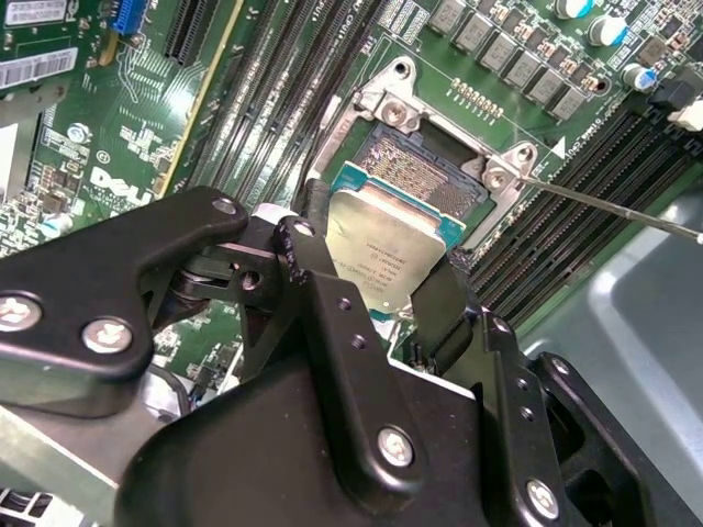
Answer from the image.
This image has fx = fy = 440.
i need the depth for the point at [285, 278] -> 3.9in.
Distance of the cpu @ [385, 247] from the lens? -> 5.7in.
Can you tell how far the point at [505, 264] is from the camera? -> 7.4in.
how far the cpu @ [385, 247] from the thin locking lever @ [615, 206] -> 2.7in.
